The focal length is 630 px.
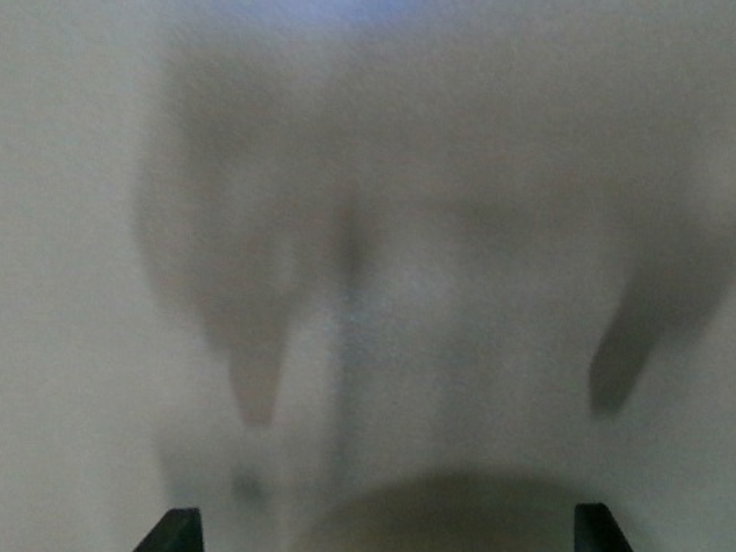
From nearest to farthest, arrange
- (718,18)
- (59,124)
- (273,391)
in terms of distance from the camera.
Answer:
(718,18), (59,124), (273,391)

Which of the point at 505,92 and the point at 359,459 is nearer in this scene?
the point at 505,92

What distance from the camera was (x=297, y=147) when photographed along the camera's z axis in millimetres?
138

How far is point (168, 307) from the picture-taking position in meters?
0.158

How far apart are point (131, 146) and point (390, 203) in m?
0.057

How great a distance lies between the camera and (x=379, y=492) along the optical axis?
0.178 m

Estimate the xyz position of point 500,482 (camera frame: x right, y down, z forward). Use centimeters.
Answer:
(3.7, 5.8, 17.3)

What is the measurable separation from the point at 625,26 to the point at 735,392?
9.7 centimetres

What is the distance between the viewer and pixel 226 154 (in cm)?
14.1

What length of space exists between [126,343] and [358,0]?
0.100 meters

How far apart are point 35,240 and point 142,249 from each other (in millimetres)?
25

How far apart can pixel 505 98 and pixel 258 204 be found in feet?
0.193

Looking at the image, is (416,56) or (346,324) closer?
(416,56)

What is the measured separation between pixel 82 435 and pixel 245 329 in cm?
5.9

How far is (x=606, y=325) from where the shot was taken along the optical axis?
0.150 m

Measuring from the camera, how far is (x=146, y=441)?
0.177 meters

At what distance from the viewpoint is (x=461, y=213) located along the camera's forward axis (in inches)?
5.56

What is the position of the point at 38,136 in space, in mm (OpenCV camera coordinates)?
(-70, -30, 143)

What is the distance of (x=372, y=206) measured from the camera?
0.143m

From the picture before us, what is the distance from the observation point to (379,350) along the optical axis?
15.8cm

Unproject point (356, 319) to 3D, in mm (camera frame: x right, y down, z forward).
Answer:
(-2, 11, 155)

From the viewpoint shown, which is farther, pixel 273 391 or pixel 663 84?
pixel 273 391

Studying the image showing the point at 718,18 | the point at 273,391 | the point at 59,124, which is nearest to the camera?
the point at 718,18
